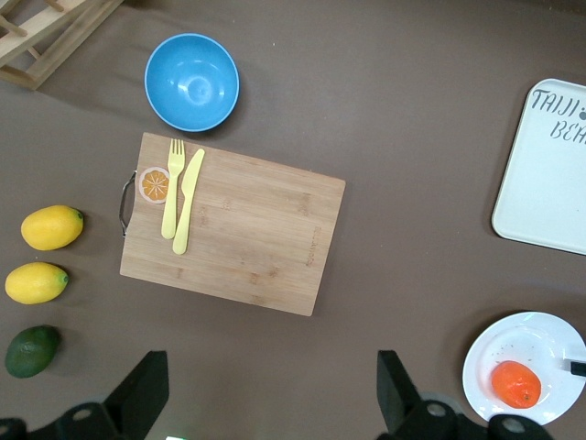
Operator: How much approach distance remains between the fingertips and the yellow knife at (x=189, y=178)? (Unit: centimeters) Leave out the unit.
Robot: 40.9
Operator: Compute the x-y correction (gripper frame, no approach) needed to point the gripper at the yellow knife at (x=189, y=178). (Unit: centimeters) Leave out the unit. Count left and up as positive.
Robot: [15.9, 9.9]
